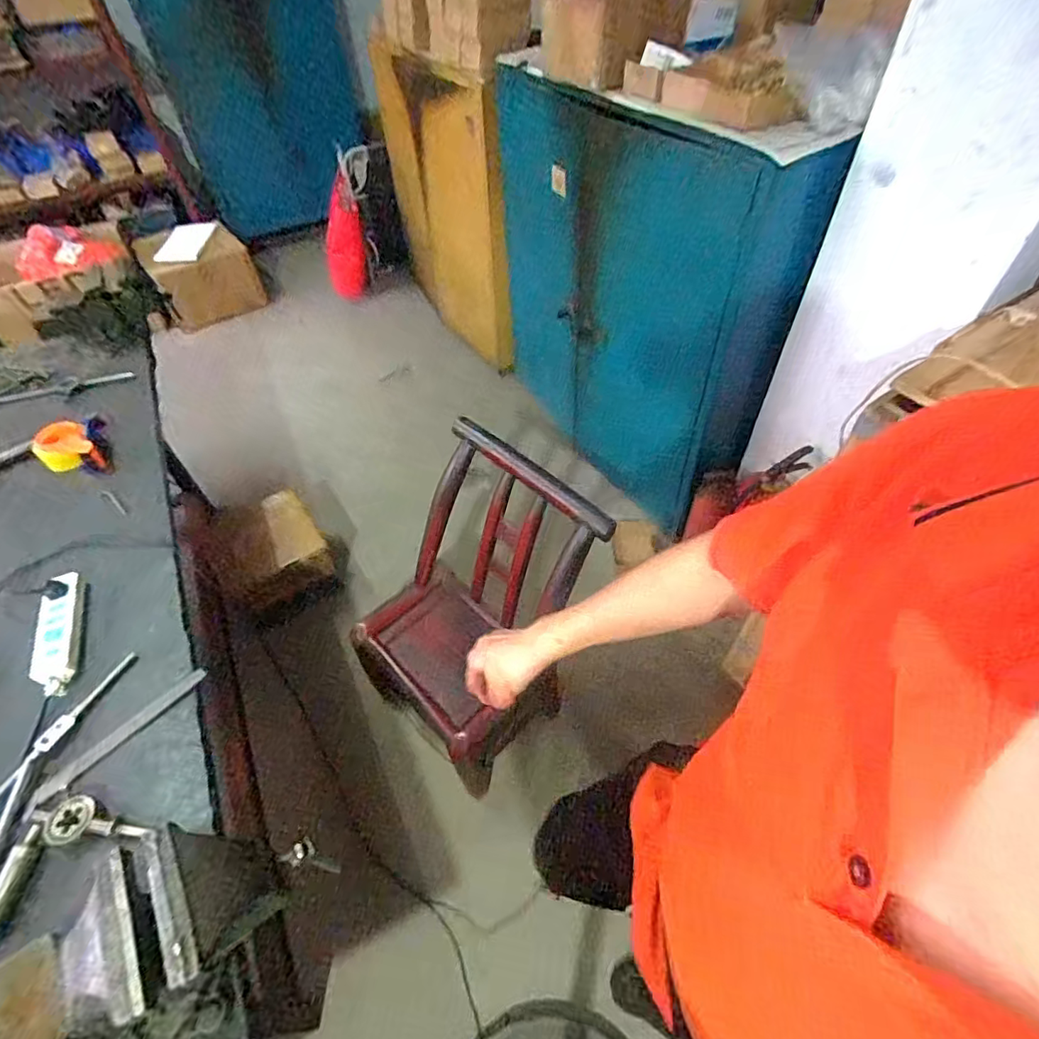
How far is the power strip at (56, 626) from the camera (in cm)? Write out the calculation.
Edge pixels: (69, 572), (49, 697)
True size ≈ 21.4 cm
Size in the image = √((69 - 49)² + (697 - 572)²) = 127 px
Focal length ≈ 550 px
Distance from the camera = focal length × true size / size in the image = 550 × 21.4 / 127 = 92.7 cm
